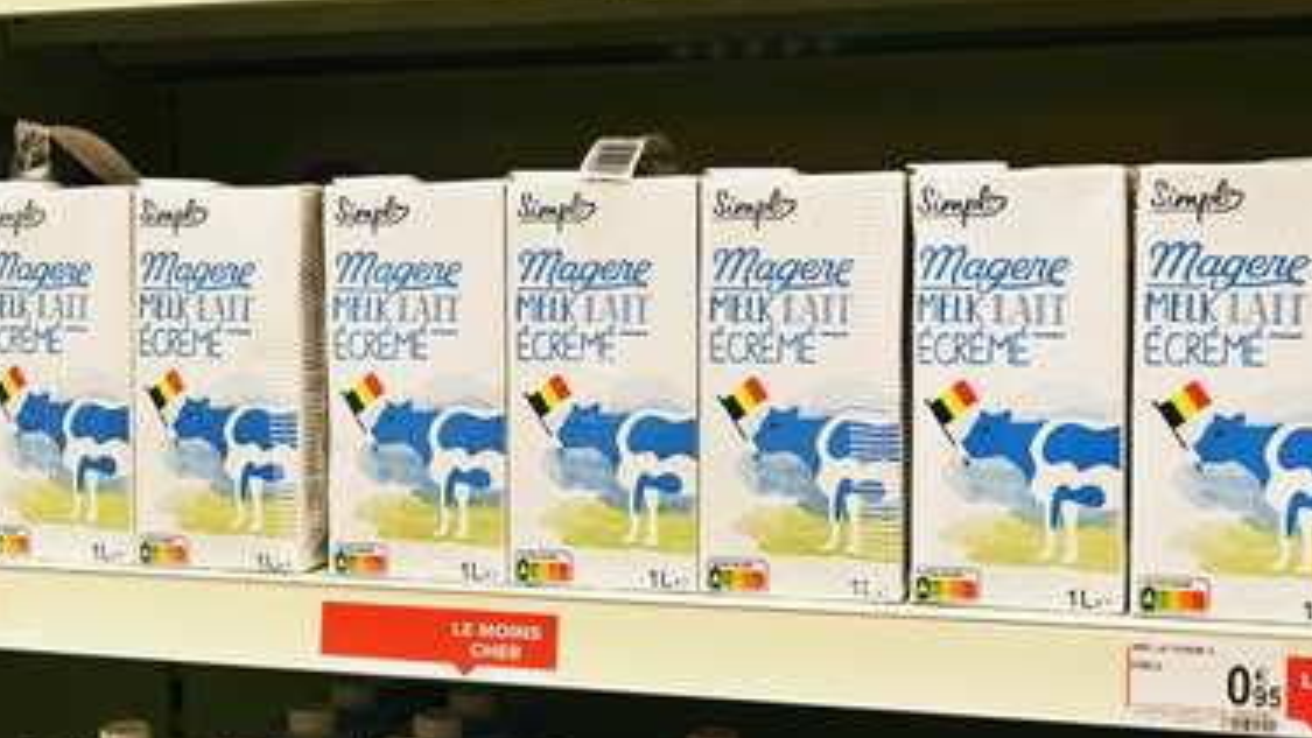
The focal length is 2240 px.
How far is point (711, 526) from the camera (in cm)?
104.5
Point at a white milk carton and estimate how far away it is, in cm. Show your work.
Position in the image: (1250, 389)
Endpoints: (1243, 617), (1257, 166)
Size in the image = sqrt((1257 - 1243)**2 + (617 - 166)**2) = 451 px
Real size ~ 19.6 cm
Depth = focal length * real size / size in the image = 2240 * 19.6 / 451 = 97.3 cm
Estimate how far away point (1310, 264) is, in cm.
96.4
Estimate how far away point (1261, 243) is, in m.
0.970
